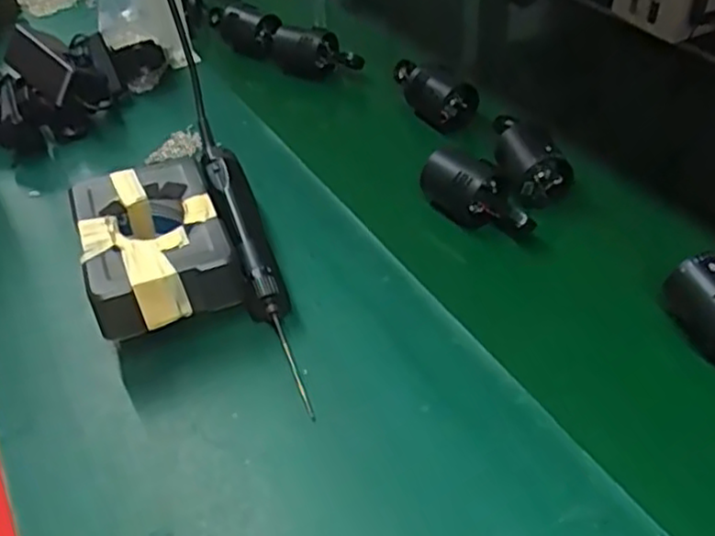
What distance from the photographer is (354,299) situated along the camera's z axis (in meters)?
0.624

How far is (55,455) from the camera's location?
510 millimetres

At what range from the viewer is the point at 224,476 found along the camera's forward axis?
0.484m

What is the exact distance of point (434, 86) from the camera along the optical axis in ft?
2.611

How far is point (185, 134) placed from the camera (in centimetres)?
80.9

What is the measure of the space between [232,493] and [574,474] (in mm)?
226

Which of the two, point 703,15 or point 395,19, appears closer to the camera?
point 703,15

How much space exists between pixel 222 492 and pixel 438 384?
6.86 inches

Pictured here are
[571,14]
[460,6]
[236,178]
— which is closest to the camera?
[236,178]

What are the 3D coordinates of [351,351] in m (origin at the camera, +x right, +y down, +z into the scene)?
(-0.004, 0.066, 0.566)

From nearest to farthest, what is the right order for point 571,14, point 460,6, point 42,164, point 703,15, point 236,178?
point 236,178, point 42,164, point 703,15, point 571,14, point 460,6

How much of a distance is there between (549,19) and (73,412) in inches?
43.52

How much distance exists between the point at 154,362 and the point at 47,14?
0.811 metres

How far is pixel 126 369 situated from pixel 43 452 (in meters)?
0.085

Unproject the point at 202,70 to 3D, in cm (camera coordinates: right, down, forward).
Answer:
(-20.8, -26.6, 95.9)

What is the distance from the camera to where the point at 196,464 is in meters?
0.493

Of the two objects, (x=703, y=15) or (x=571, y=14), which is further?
(x=571, y=14)

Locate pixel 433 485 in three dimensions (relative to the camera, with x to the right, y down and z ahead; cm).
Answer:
(5.0, 14.3, 47.2)

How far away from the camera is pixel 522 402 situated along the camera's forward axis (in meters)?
0.510

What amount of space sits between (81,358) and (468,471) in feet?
1.044

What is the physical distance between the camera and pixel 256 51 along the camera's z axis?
947 millimetres

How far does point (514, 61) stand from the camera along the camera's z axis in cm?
136.4

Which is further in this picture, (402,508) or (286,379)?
(286,379)
